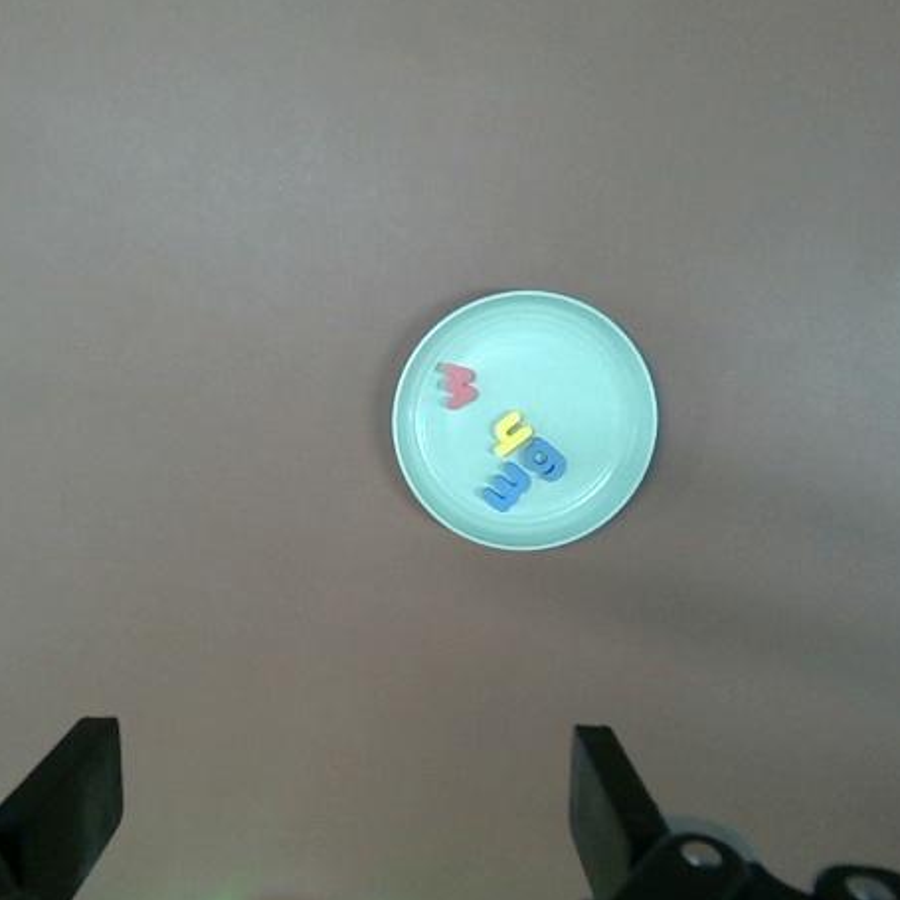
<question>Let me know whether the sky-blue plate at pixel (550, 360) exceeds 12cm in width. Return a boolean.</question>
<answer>true</answer>
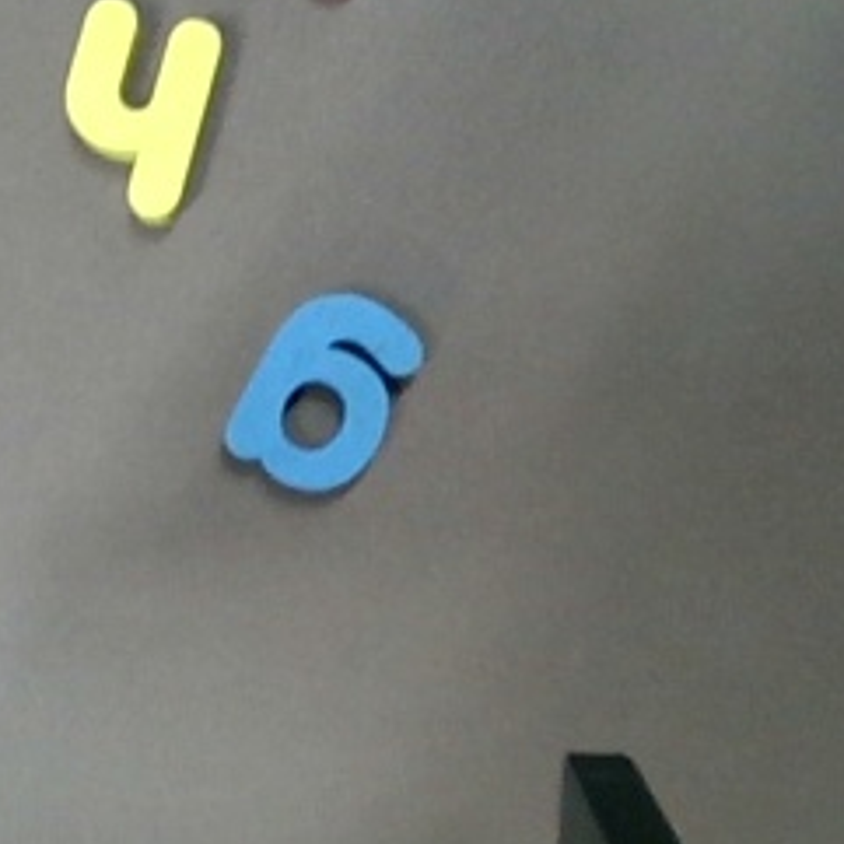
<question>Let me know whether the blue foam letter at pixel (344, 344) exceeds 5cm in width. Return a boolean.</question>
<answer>false</answer>
